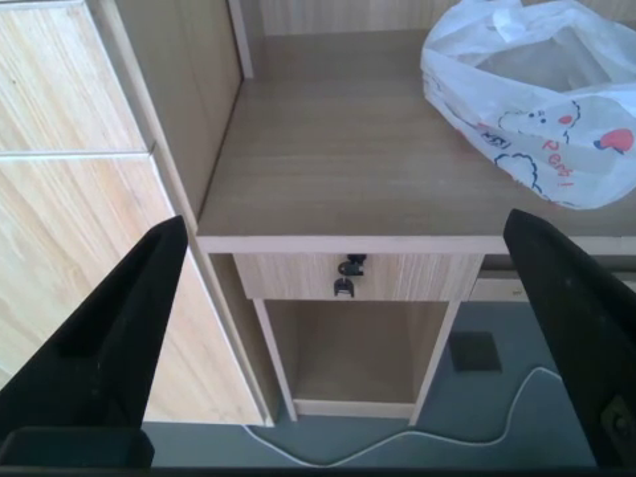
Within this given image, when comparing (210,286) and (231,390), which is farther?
(231,390)

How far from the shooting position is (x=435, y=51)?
48.3 centimetres

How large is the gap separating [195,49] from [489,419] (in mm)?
953

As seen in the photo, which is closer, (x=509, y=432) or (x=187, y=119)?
(x=187, y=119)

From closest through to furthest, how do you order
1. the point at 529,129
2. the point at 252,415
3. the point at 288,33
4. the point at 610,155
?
the point at 610,155
the point at 529,129
the point at 288,33
the point at 252,415

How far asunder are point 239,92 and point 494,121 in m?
0.350

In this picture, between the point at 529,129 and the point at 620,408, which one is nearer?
the point at 620,408

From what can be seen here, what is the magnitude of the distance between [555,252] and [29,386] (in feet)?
0.390

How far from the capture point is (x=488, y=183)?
48.5 cm

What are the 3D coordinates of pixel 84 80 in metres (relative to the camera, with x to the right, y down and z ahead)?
(-0.180, -0.122, 0.327)

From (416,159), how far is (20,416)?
0.490 metres

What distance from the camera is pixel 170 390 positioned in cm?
76.5

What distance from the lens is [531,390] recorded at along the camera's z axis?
1007 millimetres

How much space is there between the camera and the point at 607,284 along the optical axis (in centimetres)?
9.6

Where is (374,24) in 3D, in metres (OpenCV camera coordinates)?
(0.092, -0.345, 0.704)

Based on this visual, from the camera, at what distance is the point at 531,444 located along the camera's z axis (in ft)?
3.097

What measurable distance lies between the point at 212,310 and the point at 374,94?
36.7 cm

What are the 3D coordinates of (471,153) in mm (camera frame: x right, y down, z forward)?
(182, -100, 517)

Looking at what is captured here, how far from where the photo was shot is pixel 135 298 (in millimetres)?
96

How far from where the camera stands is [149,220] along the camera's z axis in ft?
1.442

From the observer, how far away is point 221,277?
536 mm

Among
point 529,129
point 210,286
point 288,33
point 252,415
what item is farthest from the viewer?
point 252,415

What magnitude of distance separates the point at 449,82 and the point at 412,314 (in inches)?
21.52
